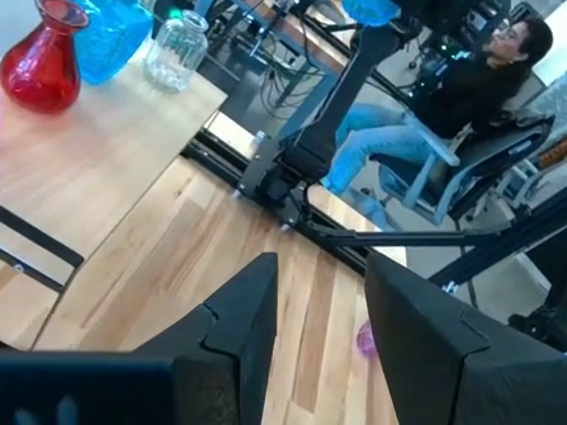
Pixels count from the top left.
Query: With axes x right, y down, z forward, give the vector in centimeters that goes from the camera to the red vase.
Result: (-23.2, -12.0, 37.6)
Query: What translation, in centimeters, carries the fingertip point onto the turquoise bottle? Express it along the camera axes: x right, y down, z forward.
Result: (-20.0, -18.4, 31.7)
